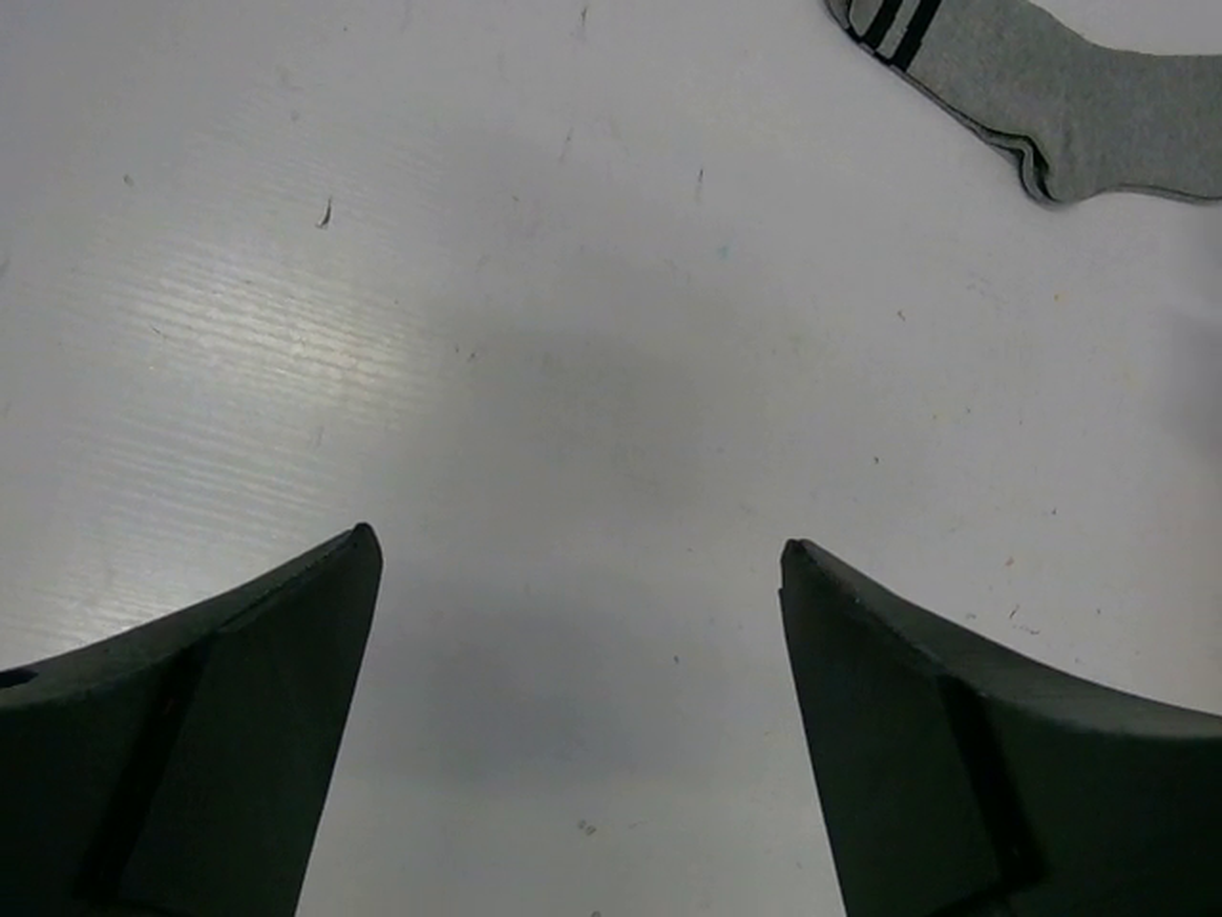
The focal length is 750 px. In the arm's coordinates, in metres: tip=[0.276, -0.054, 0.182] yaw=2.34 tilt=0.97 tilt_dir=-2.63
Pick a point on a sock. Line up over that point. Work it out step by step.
Sock: at (1096, 119)
Where the gripper would land: (455, 519)
Error right in the image ~ 0.349 m
Error up in the image ~ 0.225 m
Image right, in the arm's axes = (cos(yaw), sin(yaw)) = (cos(2.34), sin(2.34)) = (-0.696, 0.718)
Image up, in the arm's axes = (-sin(yaw), cos(yaw)) = (-0.718, -0.696)
Move = error right * image right + error up * image up = 0.349 * (-0.696, 0.718) + 0.225 * (-0.718, -0.696) = (-0.404, 0.094) m
Goal = tip + move = (0.276, -0.054) + (-0.404, 0.094) = (-0.128, 0.040) m
Distance to move = sqrt((-0.404)**2 + 0.094**2) = 0.415 m
Lined up before the move (within 0.02 m)? 0.415 >= 0.02, so no
